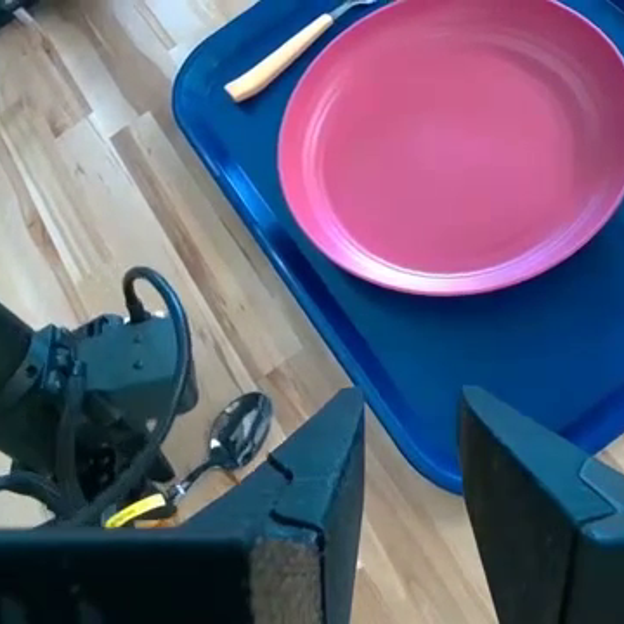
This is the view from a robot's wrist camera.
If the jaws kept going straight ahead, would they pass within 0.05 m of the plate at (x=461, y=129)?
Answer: No
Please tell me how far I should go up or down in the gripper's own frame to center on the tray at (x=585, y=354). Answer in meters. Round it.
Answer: 0.10 m down
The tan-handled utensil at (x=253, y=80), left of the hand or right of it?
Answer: Left
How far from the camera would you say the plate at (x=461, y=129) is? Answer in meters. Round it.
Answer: 0.42 m
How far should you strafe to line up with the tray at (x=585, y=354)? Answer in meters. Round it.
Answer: 0.13 m to the right
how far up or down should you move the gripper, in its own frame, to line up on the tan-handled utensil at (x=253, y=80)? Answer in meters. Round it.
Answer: 0.07 m up
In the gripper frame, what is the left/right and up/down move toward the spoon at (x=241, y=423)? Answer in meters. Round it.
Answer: 0.10 m to the left; 0.15 m down
